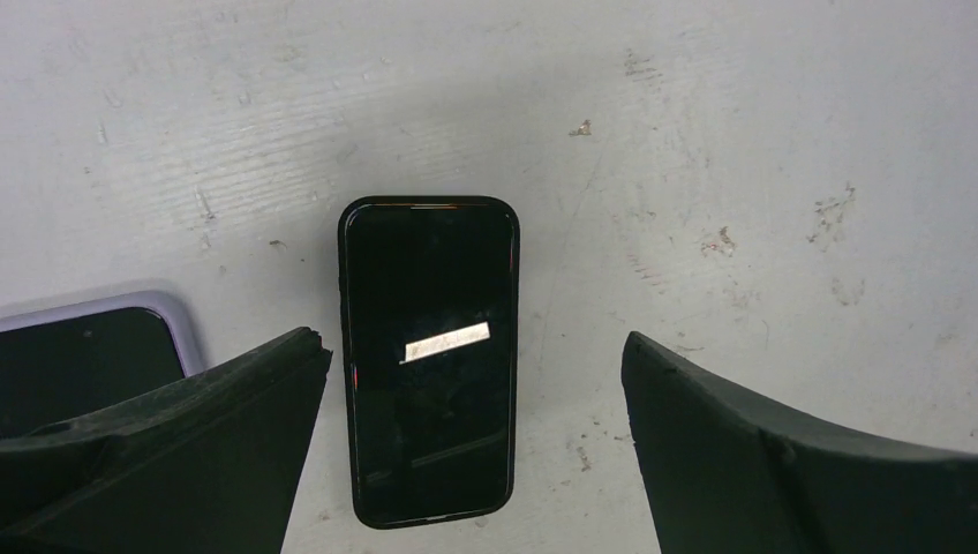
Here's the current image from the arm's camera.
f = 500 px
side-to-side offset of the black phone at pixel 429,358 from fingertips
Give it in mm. 20 millimeters to the left
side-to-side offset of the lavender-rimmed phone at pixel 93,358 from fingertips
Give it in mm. 144 millimeters to the left
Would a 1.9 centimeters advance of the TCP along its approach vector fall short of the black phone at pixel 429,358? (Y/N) Y
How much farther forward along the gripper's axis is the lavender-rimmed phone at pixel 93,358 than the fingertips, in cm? approx. 1.3 centimeters
